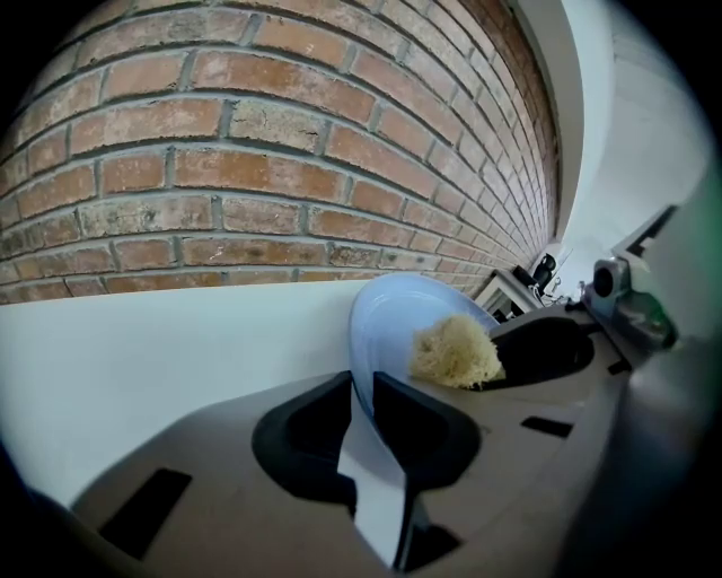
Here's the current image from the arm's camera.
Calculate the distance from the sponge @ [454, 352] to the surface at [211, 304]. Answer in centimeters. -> Roughly 19.6 centimeters.
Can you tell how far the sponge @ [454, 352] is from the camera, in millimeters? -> Close to 84 millimeters.
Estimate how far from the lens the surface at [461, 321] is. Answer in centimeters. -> Roughly 9.4 centimeters.
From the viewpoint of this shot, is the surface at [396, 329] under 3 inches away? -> no
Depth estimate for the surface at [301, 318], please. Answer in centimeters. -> The camera is 16.0 centimeters from the surface at [301, 318].
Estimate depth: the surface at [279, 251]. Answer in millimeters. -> 263 millimeters or so.
